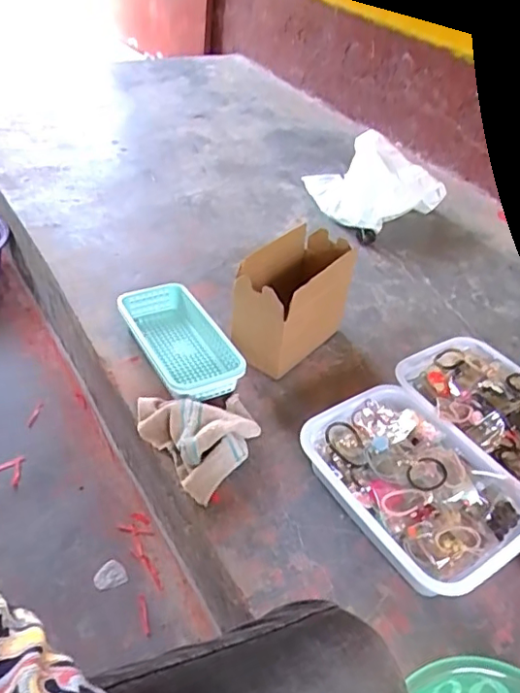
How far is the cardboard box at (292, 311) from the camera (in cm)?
93.0
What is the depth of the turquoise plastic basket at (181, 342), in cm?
93.8
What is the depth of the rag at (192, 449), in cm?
82.4
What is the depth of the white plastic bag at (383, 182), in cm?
138.2
